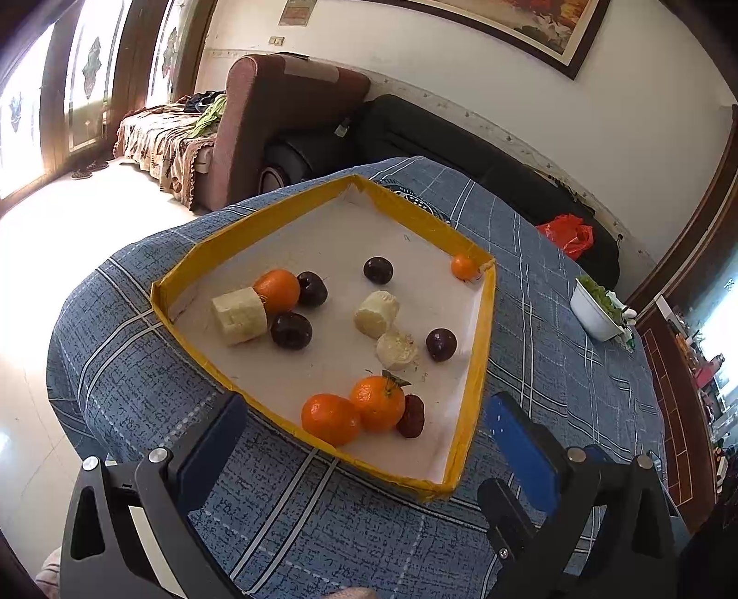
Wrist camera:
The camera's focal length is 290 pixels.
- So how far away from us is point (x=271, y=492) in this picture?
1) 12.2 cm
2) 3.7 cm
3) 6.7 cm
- 1
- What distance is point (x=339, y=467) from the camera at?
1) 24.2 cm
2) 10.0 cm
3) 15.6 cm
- 3
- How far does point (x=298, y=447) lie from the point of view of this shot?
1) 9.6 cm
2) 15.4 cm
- 2
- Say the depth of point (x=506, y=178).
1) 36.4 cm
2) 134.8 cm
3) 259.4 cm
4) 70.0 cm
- 2
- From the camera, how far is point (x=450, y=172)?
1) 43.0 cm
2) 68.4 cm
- 2
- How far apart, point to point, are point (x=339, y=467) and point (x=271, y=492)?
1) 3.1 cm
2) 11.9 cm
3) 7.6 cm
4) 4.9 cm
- 4
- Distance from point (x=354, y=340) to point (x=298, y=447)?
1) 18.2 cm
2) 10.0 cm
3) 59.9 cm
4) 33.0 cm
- 2
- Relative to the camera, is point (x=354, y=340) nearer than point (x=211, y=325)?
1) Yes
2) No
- 2
